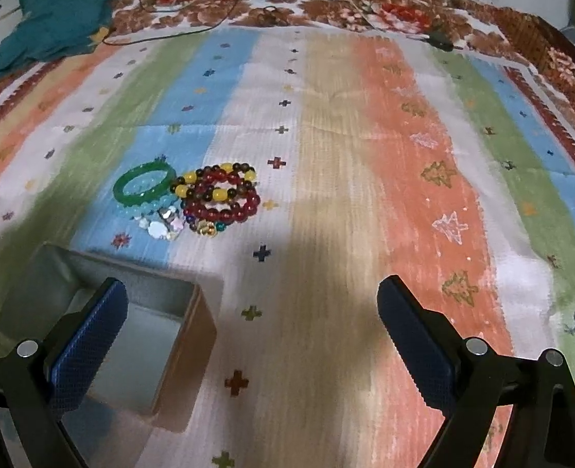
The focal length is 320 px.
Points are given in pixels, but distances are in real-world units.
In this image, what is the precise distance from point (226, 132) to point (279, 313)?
0.24 meters

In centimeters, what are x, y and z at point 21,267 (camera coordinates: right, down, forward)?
(-27.3, 4.5, 24.4)

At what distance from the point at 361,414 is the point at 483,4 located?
1140 millimetres

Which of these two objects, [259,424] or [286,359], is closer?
[259,424]

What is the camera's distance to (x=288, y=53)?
52.6cm

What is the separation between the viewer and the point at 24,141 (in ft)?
1.23

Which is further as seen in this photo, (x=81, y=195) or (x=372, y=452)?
(x=81, y=195)

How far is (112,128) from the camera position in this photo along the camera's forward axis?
1.275 feet

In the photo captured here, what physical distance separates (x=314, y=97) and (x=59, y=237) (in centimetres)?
38.2

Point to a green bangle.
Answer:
(144, 184)

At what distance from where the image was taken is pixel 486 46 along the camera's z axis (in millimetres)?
609

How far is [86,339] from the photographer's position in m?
0.07

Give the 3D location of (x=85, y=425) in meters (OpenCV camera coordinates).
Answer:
(-0.140, 0.147, 0.165)

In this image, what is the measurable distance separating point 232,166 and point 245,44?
37.6 cm

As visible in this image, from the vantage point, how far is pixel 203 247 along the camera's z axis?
0.28 meters

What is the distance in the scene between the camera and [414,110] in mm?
415

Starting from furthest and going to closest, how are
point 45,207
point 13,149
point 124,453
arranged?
point 13,149 → point 45,207 → point 124,453

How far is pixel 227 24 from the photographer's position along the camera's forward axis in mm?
639
